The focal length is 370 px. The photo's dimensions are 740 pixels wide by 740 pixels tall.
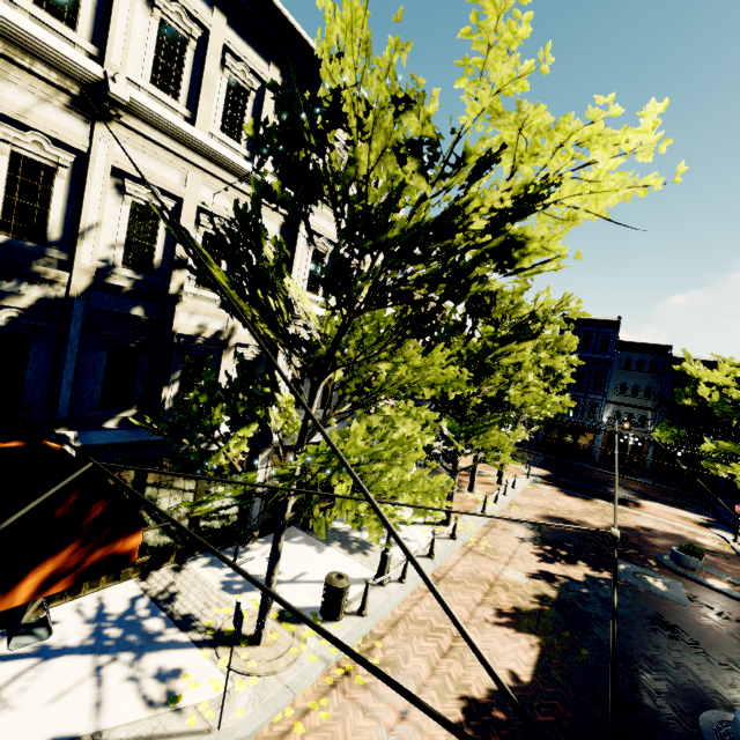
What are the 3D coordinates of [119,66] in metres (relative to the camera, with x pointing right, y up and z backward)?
(-4.73, 5.73, -6.99)

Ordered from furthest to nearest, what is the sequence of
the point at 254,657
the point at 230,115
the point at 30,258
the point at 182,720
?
the point at 230,115 > the point at 254,657 > the point at 30,258 > the point at 182,720

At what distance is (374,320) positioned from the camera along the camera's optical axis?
344 inches

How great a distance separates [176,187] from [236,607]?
8.37 m

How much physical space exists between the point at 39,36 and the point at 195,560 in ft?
36.8

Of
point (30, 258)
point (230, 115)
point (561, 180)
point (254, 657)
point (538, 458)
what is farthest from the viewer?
point (538, 458)

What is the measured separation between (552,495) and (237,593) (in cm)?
1997

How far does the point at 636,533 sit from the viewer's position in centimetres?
1850

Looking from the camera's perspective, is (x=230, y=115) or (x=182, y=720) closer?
(x=182, y=720)

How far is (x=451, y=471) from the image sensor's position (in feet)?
49.2

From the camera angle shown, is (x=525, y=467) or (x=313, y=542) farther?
(x=525, y=467)

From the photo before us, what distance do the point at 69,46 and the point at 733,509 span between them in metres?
41.3

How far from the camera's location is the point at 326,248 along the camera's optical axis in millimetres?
12000

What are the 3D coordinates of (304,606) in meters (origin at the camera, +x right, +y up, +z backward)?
(-1.58, -5.70, -8.92)

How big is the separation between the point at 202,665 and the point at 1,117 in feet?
32.9

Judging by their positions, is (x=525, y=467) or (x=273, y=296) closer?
(x=273, y=296)

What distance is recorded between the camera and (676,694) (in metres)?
8.38

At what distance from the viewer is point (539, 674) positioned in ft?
27.1

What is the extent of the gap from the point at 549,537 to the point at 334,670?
12.3 m

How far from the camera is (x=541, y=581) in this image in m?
12.3

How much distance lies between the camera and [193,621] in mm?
7871

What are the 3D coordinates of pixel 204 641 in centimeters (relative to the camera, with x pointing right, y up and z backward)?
(-333, -544, -742)

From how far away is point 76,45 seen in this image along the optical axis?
6.56 meters
